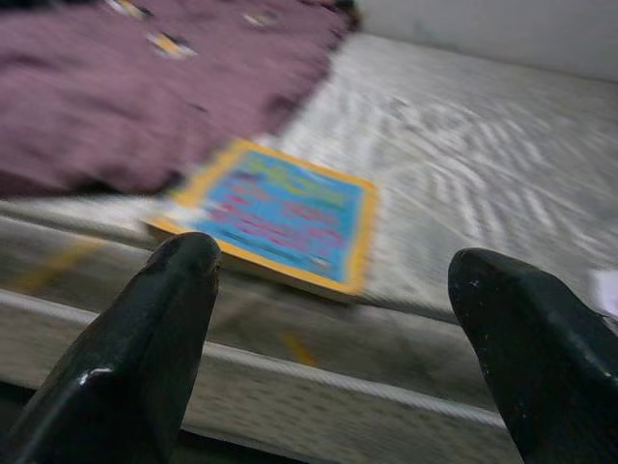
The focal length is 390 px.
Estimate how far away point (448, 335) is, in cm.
28.0
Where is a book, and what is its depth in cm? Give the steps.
Location: (280, 214)
Edges: (186, 182), (370, 244)
Size in the image = sqrt((370 - 186)^2 + (244 - 182)^2) = 194 px
Physical size: about 16.5 cm
Depth = focal length * physical size / size in the image = 390 * 16.5 / 194 = 33.2 cm
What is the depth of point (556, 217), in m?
0.434
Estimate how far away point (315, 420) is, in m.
0.329
